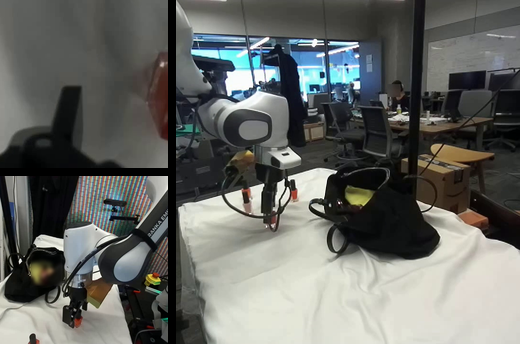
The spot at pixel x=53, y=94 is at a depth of 19.9 cm.
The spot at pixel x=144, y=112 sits 20.0 cm from the camera.
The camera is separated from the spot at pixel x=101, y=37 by 19.1 cm.
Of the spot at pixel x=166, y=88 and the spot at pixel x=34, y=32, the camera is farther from the spot at pixel x=34, y=32.
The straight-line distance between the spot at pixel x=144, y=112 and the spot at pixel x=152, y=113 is 1.4 cm.
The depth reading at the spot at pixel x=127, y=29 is 19.0 cm.
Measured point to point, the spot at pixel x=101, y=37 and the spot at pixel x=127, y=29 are 1.2 cm apart.
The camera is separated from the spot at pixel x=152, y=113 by 18.6 cm.
